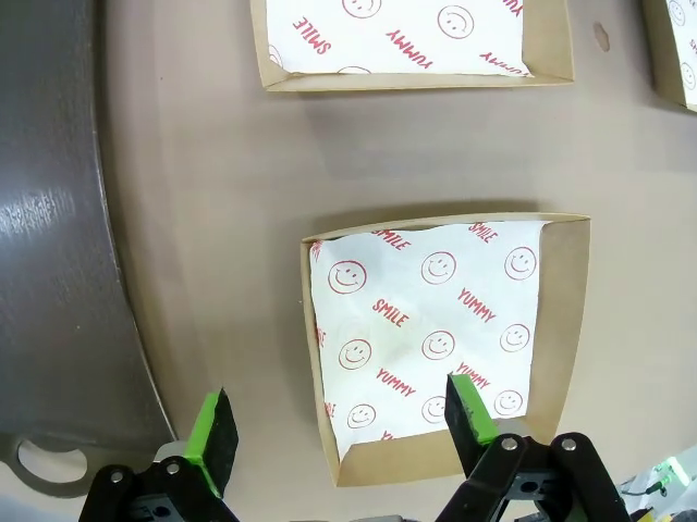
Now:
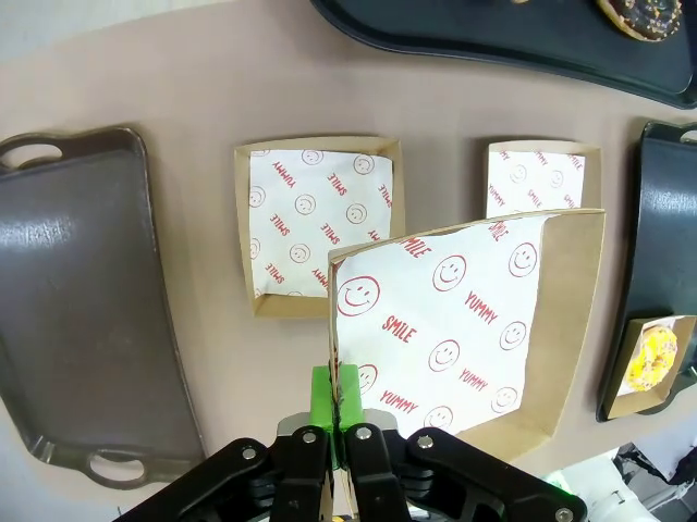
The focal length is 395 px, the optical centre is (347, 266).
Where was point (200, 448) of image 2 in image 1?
[170, 431]
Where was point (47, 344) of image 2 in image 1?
out of view
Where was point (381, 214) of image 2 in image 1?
out of view
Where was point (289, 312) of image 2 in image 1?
[344, 88]
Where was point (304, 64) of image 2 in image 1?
out of view
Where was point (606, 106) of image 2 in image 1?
out of view
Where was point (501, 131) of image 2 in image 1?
out of view
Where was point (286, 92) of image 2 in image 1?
out of view
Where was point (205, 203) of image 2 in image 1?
out of view
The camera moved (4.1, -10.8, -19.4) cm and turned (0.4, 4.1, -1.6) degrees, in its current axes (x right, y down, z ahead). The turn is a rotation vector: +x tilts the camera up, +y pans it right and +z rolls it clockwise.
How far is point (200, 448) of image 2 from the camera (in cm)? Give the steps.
Same point in image 1: (170, 431)
Lens distortion: too large to triangulate
Depth ≈ 39.6 cm
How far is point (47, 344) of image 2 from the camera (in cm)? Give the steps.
Same point in image 1: out of view, so can't triangulate
Depth ≈ 34.2 cm
